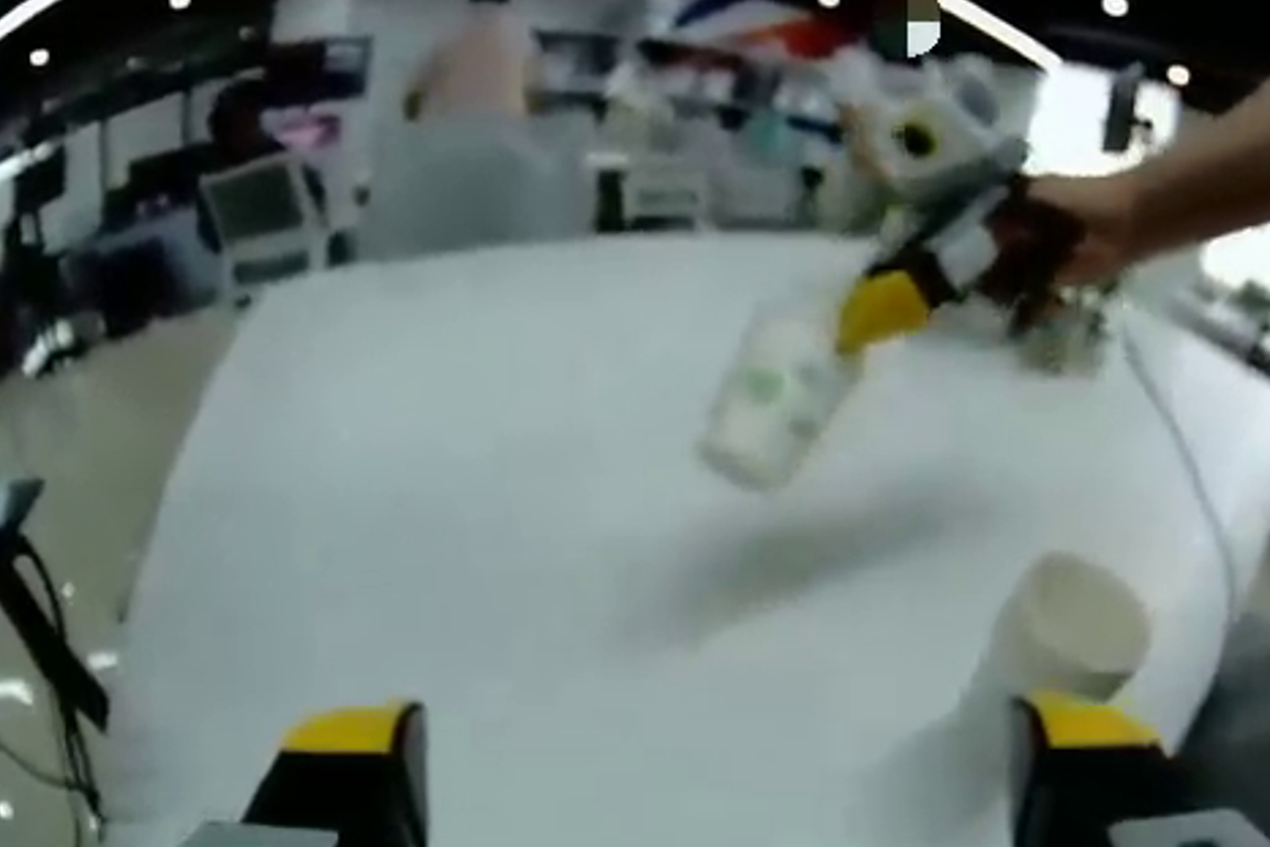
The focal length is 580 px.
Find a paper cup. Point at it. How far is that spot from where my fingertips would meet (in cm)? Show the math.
Where the fingertips would meet: at (687, 681), depth ≈ 12.4 cm
Paper cup: at (786, 388), depth ≈ 27.5 cm
Forward = object depth - fingertip depth = 27.5 - 12.4 = 15.1 cm
Right of the fingertips ≈ 4.4 cm
Down from the fingertips ≈ -8.4 cm
Distance = sqrt(forward^2 + right^2 + down^2) = sqrt(15.1^2 + 4.4^2 + (-8.4)^2) = 17.8 cm
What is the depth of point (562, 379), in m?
0.573
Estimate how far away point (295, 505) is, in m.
0.367
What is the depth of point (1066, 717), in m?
0.086
